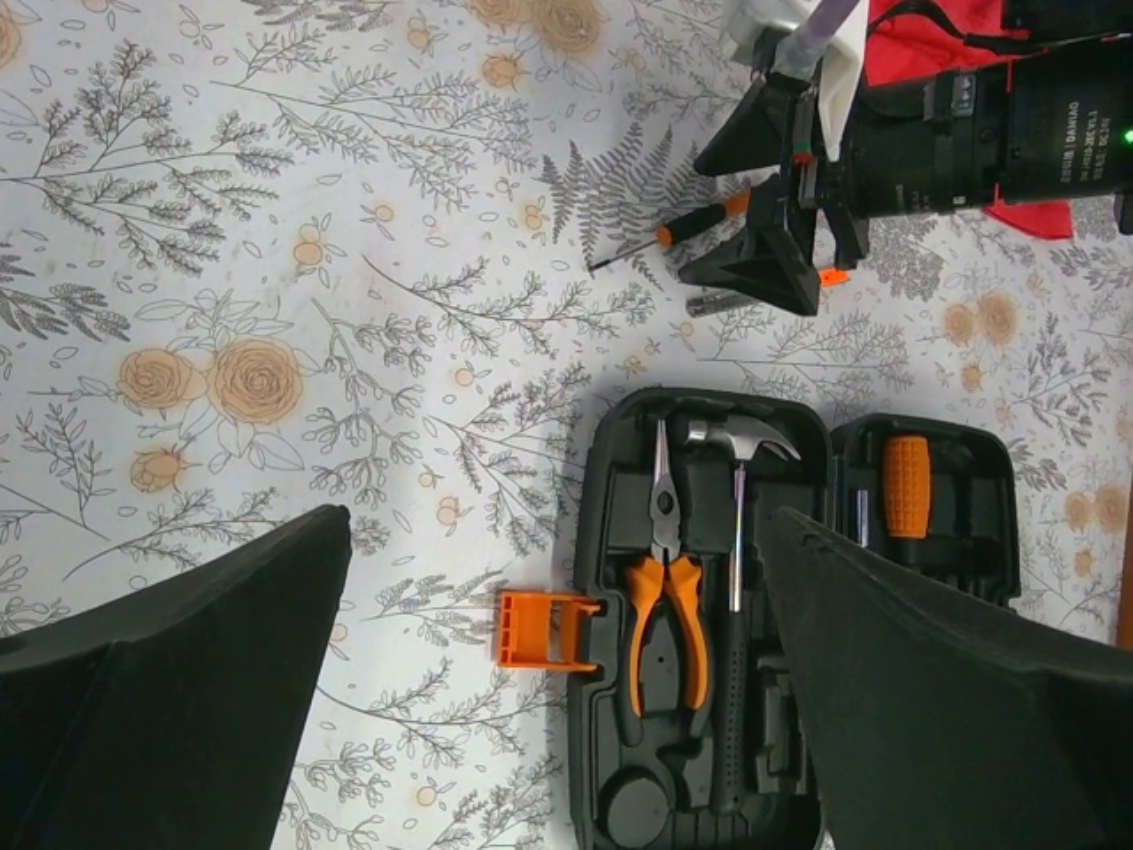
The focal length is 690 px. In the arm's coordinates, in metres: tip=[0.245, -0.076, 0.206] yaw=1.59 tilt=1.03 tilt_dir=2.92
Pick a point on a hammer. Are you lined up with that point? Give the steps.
Hammer: pixel (740, 434)
Where the gripper would land if lowered vertically: (409, 513)
Gap right in the image: about 0.172 m
Gap up in the image: about 0.043 m
Image right, in the arm's axes = (cos(yaw), sin(yaw)) = (cos(1.59), sin(1.59)) = (-0.019, 1.000)
Image up, in the arm's axes = (-sin(yaw), cos(yaw)) = (-1.000, -0.019)
Move = gap right * image right + gap up * image up = 0.172 * (-0.019, 1.000) + 0.043 * (-1.000, -0.019) = (-0.046, 0.171) m
Target = tip + move = (0.245, -0.076) + (-0.046, 0.171) = (0.199, 0.095) m
Distance to move = sqrt((-0.046)^2 + 0.171^2) = 0.177 m
Lined up (within 0.02 m)? 0.177 >= 0.02, so no
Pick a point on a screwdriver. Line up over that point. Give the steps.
Screwdriver: pixel (694, 222)
Where the gripper would land if lowered vertically: (409, 513)
Gap right in the image: about 0.153 m
Gap up in the image: about 0.165 m
Image right, in the arm's axes = (cos(yaw), sin(yaw)) = (cos(1.59), sin(1.59)) = (-0.019, 1.000)
Image up, in the arm's axes = (-sin(yaw), cos(yaw)) = (-1.000, -0.019)
Move = gap right * image right + gap up * image up = 0.153 * (-0.019, 1.000) + 0.165 * (-1.000, -0.019) = (-0.168, 0.150) m
Target = tip + move = (0.245, -0.076) + (-0.168, 0.150) = (0.077, 0.074) m
Distance to move = sqrt((-0.168)^2 + 0.150^2) = 0.225 m
Already lined up (within 0.02 m)? 0.225 >= 0.02, so no
